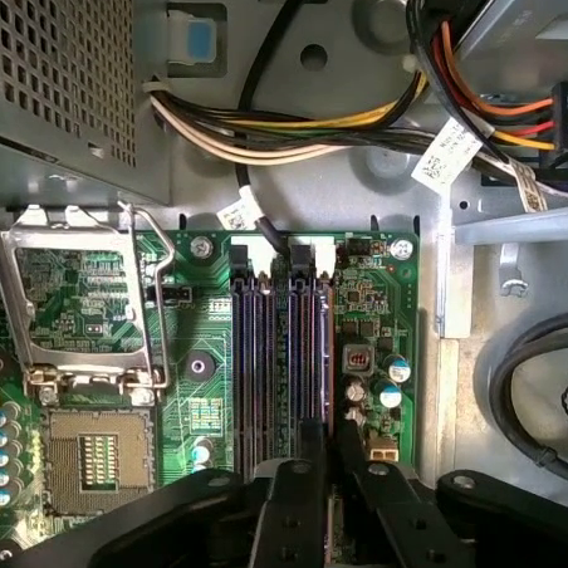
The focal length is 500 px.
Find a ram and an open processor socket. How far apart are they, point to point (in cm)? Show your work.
Ram: pixel (326, 368), depth ≈ 16.0 cm
Open processor socket: pixel (93, 456), depth ≈ 18.5 cm
Gap in the image plane ≈ 9.3 cm
Depth gap = 18.5 - 16.0 = 2.5 cm
Total distance = √(gap in the image plane² + depth gap²) = √(9.3² + 2.5²) = 9.6 cm
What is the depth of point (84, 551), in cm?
8.2
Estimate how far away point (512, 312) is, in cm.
19.6
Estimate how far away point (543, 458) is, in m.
0.188
